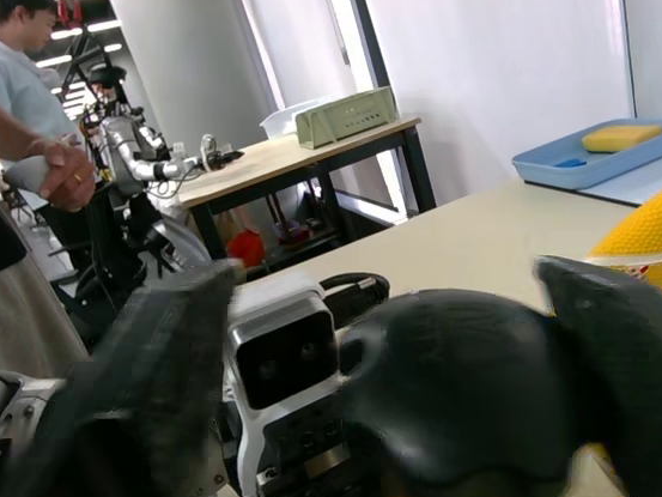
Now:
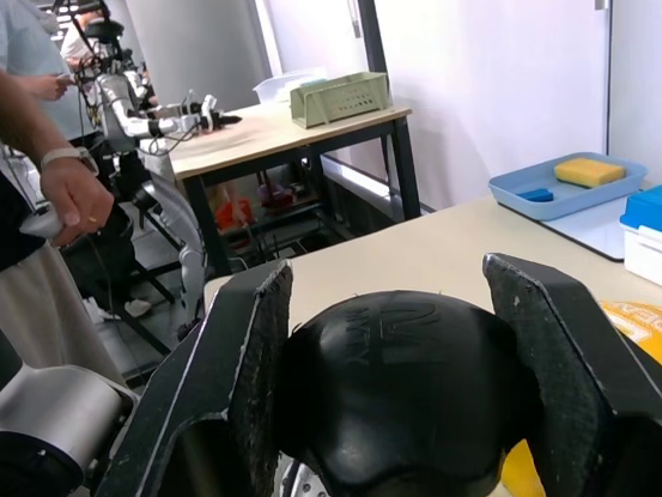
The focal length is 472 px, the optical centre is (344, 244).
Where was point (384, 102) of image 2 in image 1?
[391, 115]
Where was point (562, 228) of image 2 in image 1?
[602, 192]
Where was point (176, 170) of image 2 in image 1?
[183, 200]
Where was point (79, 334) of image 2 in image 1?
[71, 364]
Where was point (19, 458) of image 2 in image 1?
out of view
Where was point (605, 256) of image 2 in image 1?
hidden
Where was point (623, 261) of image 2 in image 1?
out of view
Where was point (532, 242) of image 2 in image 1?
[570, 210]
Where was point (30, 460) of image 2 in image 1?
out of view
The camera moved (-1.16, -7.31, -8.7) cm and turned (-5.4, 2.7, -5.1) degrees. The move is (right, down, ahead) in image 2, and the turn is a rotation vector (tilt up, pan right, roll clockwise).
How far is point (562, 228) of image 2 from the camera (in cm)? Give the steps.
Match in image 1: (602, 192)
Lens distortion: small
Without the rotation = (602, 192) rotated by (5.4, -2.7, 5.1) degrees = (582, 170)
Disparity in y = 170 - 228 = -58 px
Pixels from centre = 170 - 244 = -74 px
Depth = (focal length × move down - pixels from centre × move ahead) / disparity = (472 × (-7.31) - (-74) × (-8.7)) / (-58) = (-3450.32 - 643.8) / (-58) = -4094.12 / (-58) = 70.6 cm
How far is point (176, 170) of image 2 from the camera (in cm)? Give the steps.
Match in image 1: (183, 200)
Lens distortion: small
Without the rotation = (183, 200) rotated by (5.4, -2.7, 5.1) degrees = (162, 138)
Disparity in y = 138 - 170 = -32 px
Pixels from centre = 138 - 244 = -106 px
Depth = (focal length × move down - pixels from centre × move ahead) / disparity = (472 × (-7.31) - (-106) × (-8.7)) / (-32) = (-3450.32 - 922.2) / (-32) = -4372.52 / (-32) = 136.6 cm
